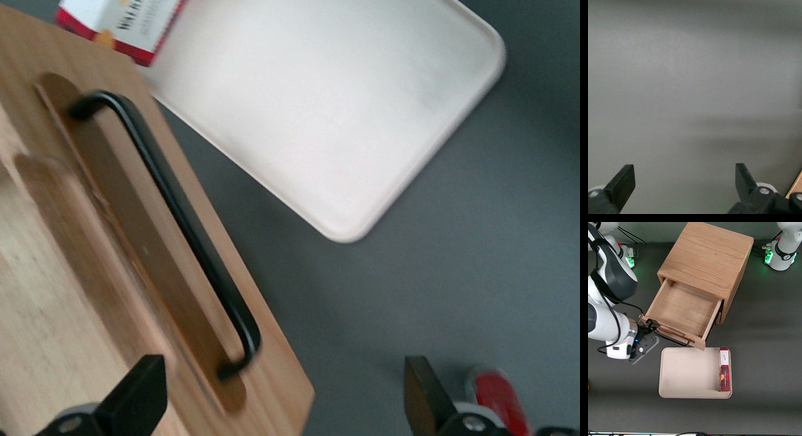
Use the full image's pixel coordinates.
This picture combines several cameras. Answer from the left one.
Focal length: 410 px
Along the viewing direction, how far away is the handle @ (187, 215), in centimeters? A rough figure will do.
approx. 21 cm
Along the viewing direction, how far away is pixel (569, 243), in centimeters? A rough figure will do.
approx. 41 cm
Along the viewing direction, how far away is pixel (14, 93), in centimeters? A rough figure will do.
approx. 19 cm
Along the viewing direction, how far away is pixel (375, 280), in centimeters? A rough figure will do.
approx. 47 cm
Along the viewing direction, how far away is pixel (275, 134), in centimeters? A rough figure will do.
approx. 46 cm
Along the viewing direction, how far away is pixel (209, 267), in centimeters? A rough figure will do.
approx. 21 cm
